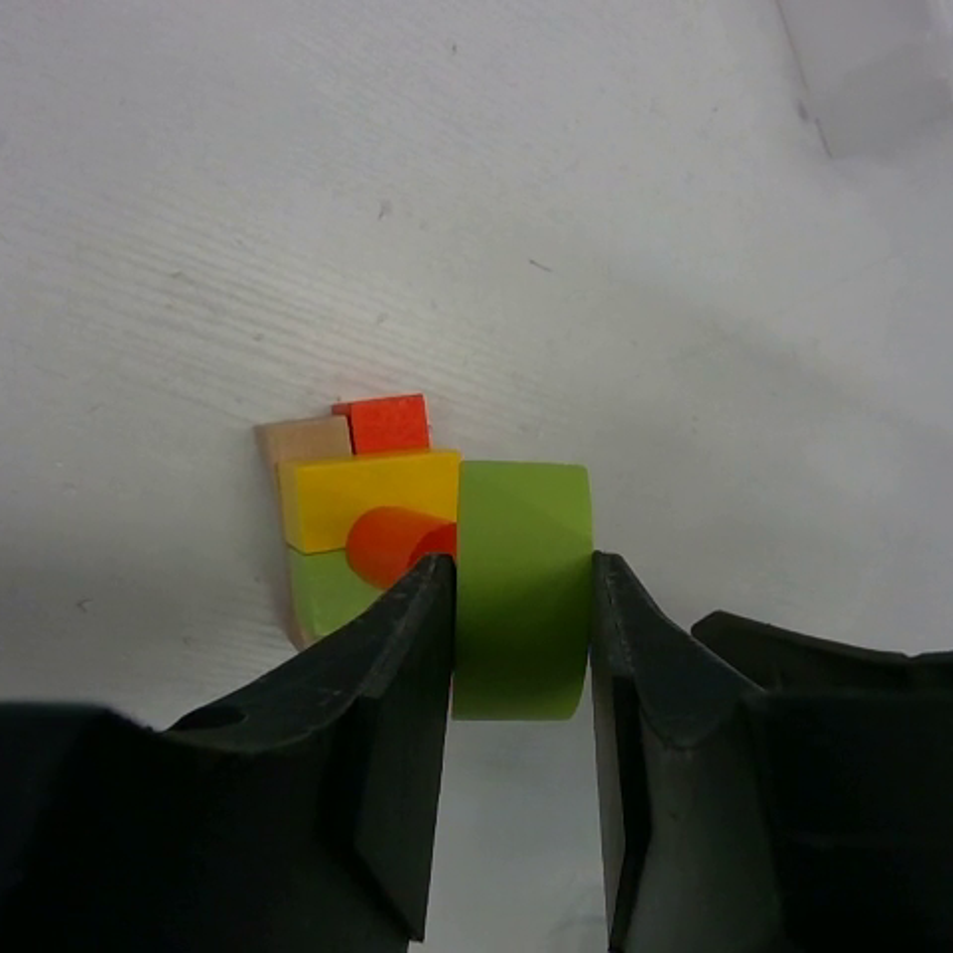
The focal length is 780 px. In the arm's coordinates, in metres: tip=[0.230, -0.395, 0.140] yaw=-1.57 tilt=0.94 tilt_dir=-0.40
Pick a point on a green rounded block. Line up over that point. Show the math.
Green rounded block: at (525, 525)
Spot straight below the gripper: (514, 610)
Gap right in the image ≈ -0.004 m
Gap up in the image ≈ 0.017 m
Image right, in the arm's axes = (cos(yaw), sin(yaw)) = (cos(-1.57), sin(-1.57)) = (0.001, -1.000)
Image up, in the arm's axes = (-sin(yaw), cos(yaw)) = (1.000, 0.001)
Move = gap right * image right + gap up * image up = -0.004 * (0.001, -1.000) + 0.017 * (1.000, 0.001) = (0.017, 0.004) m
Target = tip + move = (0.230, -0.395) + (0.017, 0.004) = (0.247, -0.391) m
Length of the move = sqrt(0.017^2 + 0.004^2) = 0.017 m
Lined up already (within 0.02 m)? 0.017 < 0.02, so yes
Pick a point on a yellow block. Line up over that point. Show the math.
Yellow block: at (326, 495)
Spot straight below the gripper: (514, 610)
Gap right in the image ≈ -0.015 m
Gap up in the image ≈ 0.021 m
Image right, in the arm's axes = (cos(yaw), sin(yaw)) = (cos(-1.57), sin(-1.57)) = (0.001, -1.000)
Image up, in the arm's axes = (-sin(yaw), cos(yaw)) = (1.000, 0.001)
Move = gap right * image right + gap up * image up = -0.015 * (0.001, -1.000) + 0.021 * (1.000, 0.001) = (0.021, 0.015) m
Target = tip + move = (0.230, -0.395) + (0.021, 0.015) = (0.251, -0.380) m
Length of the move = sqrt(0.021^2 + 0.015^2) = 0.026 m
Lined up already (within 0.02 m)? 0.026 >= 0.02, so no
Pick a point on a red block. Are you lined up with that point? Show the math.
Red block: at (388, 425)
Spot straight below the gripper: (514, 610)
Gap right in the image ≈ 0.010 m, after correcting for the viewing angle (in raw pixels, the point is left of the landing spot)
Gap up in the image ≈ 0.043 m
Image right, in the arm's axes = (cos(yaw), sin(yaw)) = (cos(-1.57), sin(-1.57)) = (0.001, -1.000)
Image up, in the arm's axes = (-sin(yaw), cos(yaw)) = (1.000, 0.001)
Move = gap right * image right + gap up * image up = 0.010 * (0.001, -1.000) + 0.043 * (1.000, 0.001) = (0.043, -0.010) m
Target = tip + move = (0.230, -0.395) + (0.043, -0.010) = (0.273, -0.405) m
Length of the move = sqrt(0.043^2 + (-0.010)^2) = 0.044 m
Lined up (within 0.02 m)? 0.044 >= 0.02, so no
